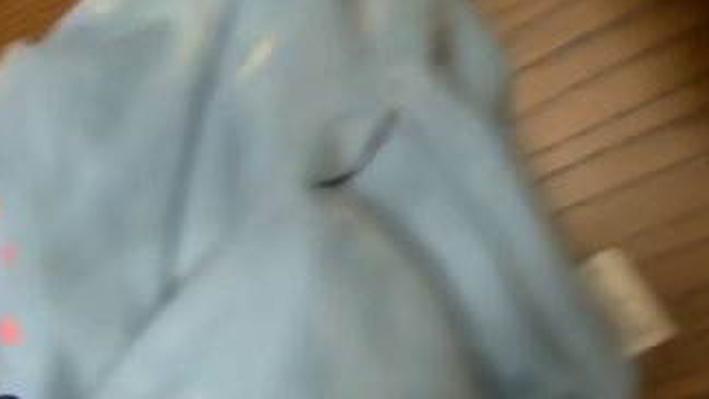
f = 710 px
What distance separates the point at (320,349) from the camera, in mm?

Its depth is about 170 mm.

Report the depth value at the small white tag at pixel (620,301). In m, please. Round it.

Its depth is about 0.18 m.

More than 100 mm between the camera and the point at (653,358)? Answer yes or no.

yes

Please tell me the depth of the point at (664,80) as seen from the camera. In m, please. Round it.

Maybe 0.18 m.

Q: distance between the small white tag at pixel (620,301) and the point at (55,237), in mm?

The distance is about 145 mm.

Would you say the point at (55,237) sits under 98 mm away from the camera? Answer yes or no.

no

